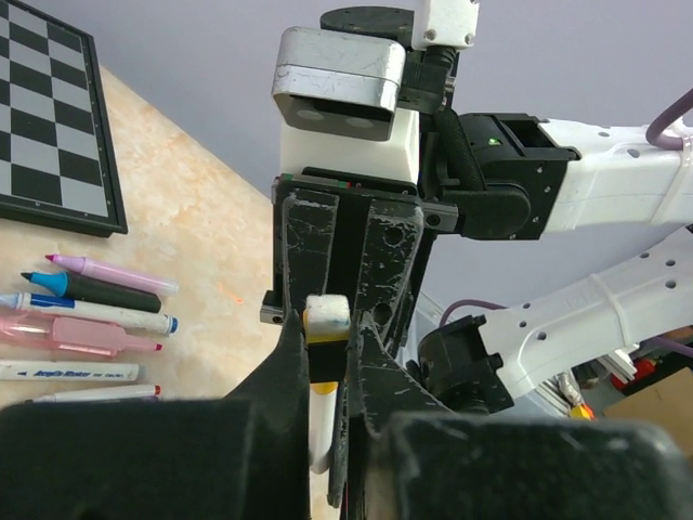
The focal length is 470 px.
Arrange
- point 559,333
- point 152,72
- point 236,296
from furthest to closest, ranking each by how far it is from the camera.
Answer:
point 152,72 → point 236,296 → point 559,333

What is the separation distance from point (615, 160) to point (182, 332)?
346mm

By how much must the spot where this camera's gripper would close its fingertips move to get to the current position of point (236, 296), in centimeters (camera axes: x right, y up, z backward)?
(-10.8, -1.8, -32.4)

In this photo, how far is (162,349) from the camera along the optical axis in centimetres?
37.3

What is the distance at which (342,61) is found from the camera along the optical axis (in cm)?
15.2

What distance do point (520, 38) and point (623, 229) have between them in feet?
1.02

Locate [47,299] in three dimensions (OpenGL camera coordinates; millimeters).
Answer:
(-207, -27, -315)

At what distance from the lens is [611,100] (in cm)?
58.7

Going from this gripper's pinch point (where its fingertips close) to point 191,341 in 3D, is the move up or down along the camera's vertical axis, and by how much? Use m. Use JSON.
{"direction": "down", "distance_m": 0.051}

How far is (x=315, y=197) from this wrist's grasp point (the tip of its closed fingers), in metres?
0.06

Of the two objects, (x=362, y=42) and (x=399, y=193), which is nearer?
(x=362, y=42)

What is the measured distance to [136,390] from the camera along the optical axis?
32.7 cm

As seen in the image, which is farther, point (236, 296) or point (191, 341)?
point (236, 296)

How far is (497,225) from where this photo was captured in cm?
27.4

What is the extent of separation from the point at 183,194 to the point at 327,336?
43.4 cm

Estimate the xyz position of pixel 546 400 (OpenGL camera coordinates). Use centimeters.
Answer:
(36.2, -25.5, -85.5)

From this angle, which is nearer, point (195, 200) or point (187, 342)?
point (187, 342)

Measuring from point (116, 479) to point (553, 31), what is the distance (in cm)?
64.7

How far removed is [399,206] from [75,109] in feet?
1.34

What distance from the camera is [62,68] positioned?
0.47 m

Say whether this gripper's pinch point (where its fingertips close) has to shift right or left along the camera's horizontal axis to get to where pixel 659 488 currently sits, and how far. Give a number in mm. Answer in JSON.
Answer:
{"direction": "right", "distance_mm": 25}

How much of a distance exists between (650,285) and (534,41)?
0.34 m

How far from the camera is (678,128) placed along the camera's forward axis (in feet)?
1.00

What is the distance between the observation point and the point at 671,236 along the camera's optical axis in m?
0.39

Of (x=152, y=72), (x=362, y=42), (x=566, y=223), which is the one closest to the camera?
(x=362, y=42)

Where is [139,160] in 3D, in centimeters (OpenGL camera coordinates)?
(-22.7, 10.8, -50.3)

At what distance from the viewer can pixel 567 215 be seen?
0.29 metres
